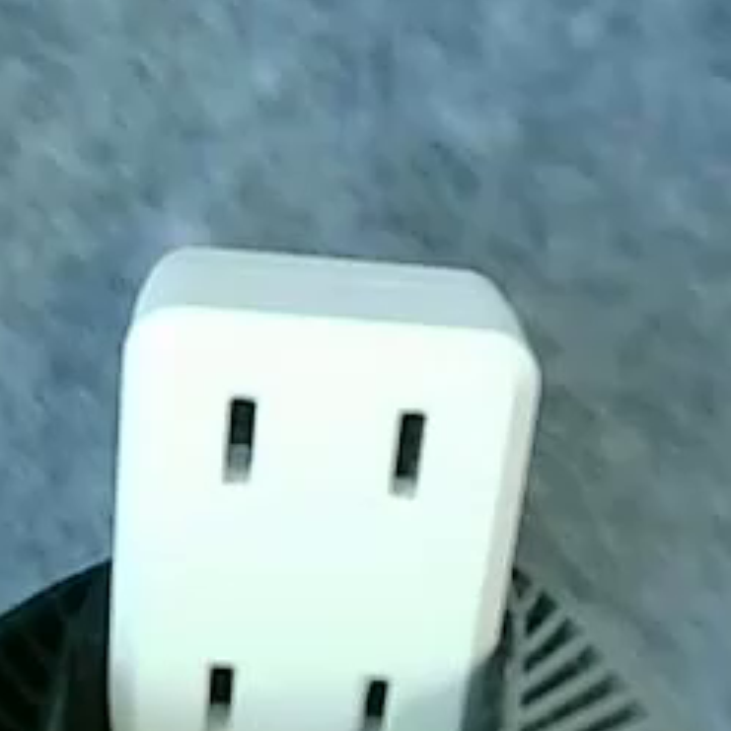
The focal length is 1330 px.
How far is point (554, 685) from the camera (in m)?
0.11
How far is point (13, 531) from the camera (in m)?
0.15
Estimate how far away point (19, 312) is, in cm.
14.1
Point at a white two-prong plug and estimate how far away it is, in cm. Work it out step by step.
Location: (329, 418)
Opposite edges: (115, 566), (501, 600)
Span in the image = sqrt((501 - 115)^2 + (600 - 566)^2) = 387 px
True span ≈ 3.2 cm
Depth = focal length * true span / span in the image = 1330 * 3.2 / 387 = 11.0 cm
